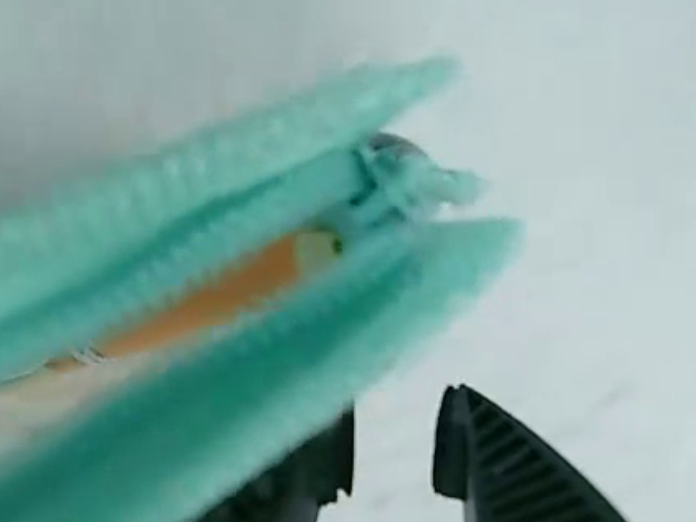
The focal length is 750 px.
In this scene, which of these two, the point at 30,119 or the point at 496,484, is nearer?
the point at 496,484

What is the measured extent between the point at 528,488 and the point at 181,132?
0.611ft

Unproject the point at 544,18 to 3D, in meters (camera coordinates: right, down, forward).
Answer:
(0.070, -0.087, 0.270)

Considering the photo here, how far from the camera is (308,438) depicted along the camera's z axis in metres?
0.116

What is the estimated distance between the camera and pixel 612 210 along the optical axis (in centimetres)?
26.1

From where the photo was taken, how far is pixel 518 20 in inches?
10.61

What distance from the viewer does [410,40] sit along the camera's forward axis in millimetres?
267

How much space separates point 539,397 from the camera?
0.258 m

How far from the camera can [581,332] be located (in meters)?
0.259

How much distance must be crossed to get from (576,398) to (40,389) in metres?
0.176

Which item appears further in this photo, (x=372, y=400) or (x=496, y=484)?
(x=372, y=400)

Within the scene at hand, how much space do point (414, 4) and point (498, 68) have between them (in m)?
0.038

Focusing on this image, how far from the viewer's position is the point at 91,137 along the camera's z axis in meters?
0.251

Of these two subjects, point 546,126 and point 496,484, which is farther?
point 546,126

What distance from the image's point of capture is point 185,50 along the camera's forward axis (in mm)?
259

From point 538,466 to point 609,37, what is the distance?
0.205m

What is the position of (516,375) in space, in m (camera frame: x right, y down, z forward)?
(0.058, 0.040, 0.257)

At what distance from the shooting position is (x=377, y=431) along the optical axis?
25.2 centimetres

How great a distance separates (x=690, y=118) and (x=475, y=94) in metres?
0.077

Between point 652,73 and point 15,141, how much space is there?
21.8 cm

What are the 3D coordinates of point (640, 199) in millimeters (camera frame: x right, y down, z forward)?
(102, -22, 262)
